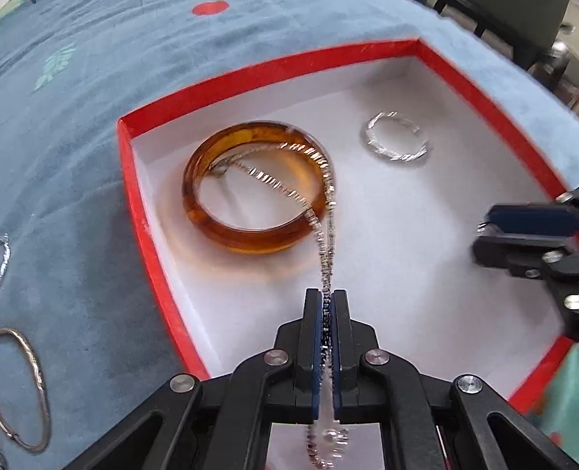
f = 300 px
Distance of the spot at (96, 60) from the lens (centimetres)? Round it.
22 cm
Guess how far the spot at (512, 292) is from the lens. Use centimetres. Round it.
13 cm
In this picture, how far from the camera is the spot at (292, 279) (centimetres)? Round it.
13 cm
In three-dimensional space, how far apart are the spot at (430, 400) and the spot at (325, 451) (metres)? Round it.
0.06 m
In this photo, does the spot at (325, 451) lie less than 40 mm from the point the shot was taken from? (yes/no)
no
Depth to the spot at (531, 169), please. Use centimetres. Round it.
13 cm
